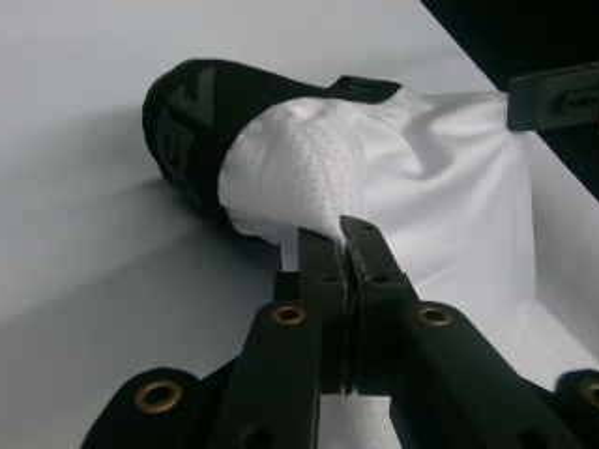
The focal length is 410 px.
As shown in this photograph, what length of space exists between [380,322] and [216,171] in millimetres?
66

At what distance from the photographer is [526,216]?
214 millimetres

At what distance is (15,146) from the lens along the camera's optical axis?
143 millimetres

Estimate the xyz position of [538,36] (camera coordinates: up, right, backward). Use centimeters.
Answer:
(19.3, 24.4, -41.2)

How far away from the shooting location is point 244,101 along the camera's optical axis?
0.117 m

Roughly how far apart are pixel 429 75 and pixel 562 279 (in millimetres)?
189

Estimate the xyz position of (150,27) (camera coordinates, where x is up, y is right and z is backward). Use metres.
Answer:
(0.102, -0.077, -0.208)

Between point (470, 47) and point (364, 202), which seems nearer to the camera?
point (364, 202)

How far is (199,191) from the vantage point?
0.427ft

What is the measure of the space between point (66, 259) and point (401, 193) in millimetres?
119

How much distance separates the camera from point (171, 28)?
0.706 feet

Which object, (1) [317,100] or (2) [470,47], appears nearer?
(1) [317,100]

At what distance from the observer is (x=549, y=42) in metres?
0.408

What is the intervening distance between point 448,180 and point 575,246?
8.46 inches

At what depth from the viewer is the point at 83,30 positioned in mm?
185

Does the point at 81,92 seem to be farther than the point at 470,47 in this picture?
No

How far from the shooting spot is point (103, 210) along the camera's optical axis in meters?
0.145

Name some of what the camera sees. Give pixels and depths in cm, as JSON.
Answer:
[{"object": "waistband", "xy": [182, 120], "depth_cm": 12.2}]
